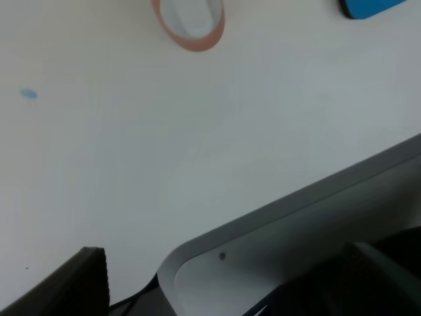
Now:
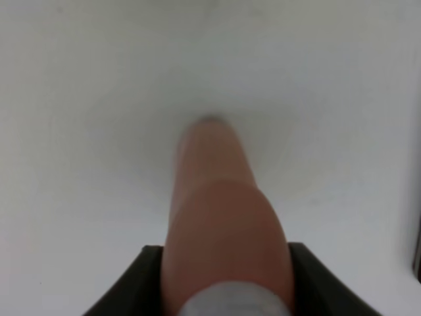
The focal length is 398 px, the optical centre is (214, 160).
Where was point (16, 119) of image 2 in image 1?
[64, 18]
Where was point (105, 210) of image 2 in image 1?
[132, 59]
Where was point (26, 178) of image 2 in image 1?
[82, 53]
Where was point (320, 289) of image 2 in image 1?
on the gripper
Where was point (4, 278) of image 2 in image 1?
[94, 121]
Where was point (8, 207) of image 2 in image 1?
[80, 75]
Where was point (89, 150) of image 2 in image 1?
[109, 23]
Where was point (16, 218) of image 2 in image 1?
[87, 80]
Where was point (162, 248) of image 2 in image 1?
on the gripper
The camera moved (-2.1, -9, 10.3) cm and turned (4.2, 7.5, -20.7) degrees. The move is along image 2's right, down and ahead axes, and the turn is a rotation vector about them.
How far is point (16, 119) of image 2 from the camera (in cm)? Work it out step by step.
Same point in image 1: (64, 18)
Lens distortion: small
Without the rotation = (64, 18) rotated by (-4.2, -7.5, 20.7) degrees = (65, -10)
Parallax in y = -10 - 119 = -129 px
Pixels from centre = -10 - 160 = -170 px
Depth = (focal length * move down - pixels from centre * move ahead) / parallax = (398 * (-9) - (-170) * 10.3) / (-129) = (-3582 - (-1751)) / (-129) = -1831 / (-129) = 14.2 cm
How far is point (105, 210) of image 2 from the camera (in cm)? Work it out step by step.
Same point in image 1: (132, 59)
Lens distortion: small
Without the rotation = (132, 59) rotated by (-4.2, -7.5, 20.7) degrees = (116, 55)
Parallax in y = 55 - 210 = -155 px
Pixels from centre = 55 - 160 = -105 px
Depth = (focal length * move down - pixels from centre * move ahead) / parallax = (398 * (-9) - (-105) * 10.3) / (-155) = (-3582 - (-1081.5)) / (-155) = -2500.5 / (-155) = 16.1 cm
